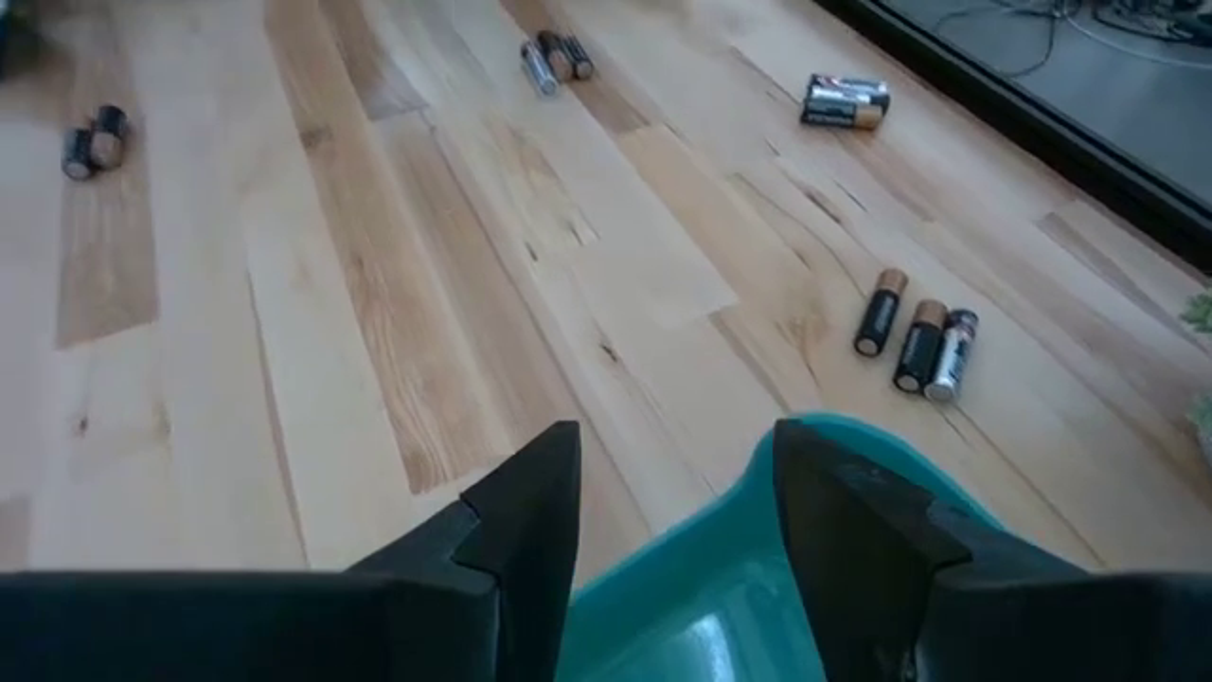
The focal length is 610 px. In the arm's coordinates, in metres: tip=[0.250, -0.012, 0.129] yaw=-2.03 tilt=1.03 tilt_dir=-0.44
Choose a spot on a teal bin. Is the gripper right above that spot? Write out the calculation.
Teal bin: at (692, 616)
Spot straight below the gripper: (660, 631)
Gap right in the image ≈ 0.012 m
Gap up in the image ≈ 0.006 m
Image right, in the arm's axes = (cos(yaw), sin(yaw)) = (cos(-2.03), sin(-2.03)) = (-0.443, -0.896)
Image up, in the arm's axes = (-sin(yaw), cos(yaw)) = (0.896, -0.443)
Move = gap right × image right + gap up × image up = 0.012 × (-0.443, -0.896) + 0.006 × (0.896, -0.443) = (0.000, -0.013) m
Goal = tip + move = (0.250, -0.012) + (0.000, -0.013) = (0.250, -0.025) m
Distance to move = √(0.000² + (-0.013)²) = 0.013 m
Lined up (within 0.02 m)? 0.013 < 0.02, so yes
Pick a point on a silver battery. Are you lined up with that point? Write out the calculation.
Silver battery: at (544, 82)
Spot straight below the gripper: (660, 631)
Gap right in the image ≈ -0.063 m
Gap up in the image ≈ 0.333 m
Image right, in the arm's axes = (cos(yaw), sin(yaw)) = (cos(-2.03), sin(-2.03)) = (-0.443, -0.896)
Image up, in the arm's axes = (-sin(yaw), cos(yaw)) = (0.896, -0.443)
Move = gap right × image right + gap up × image up = -0.063 × (-0.443, -0.896) + 0.333 × (0.896, -0.443) = (0.326, -0.091) m
Goal = tip + move = (0.250, -0.012) + (0.326, -0.091) = (0.576, -0.103) m
Distance to move = √(0.326² + (-0.091)²) = 0.338 m
Lined up (within 0.02 m)? 0.338 ≥ 0.02, so no
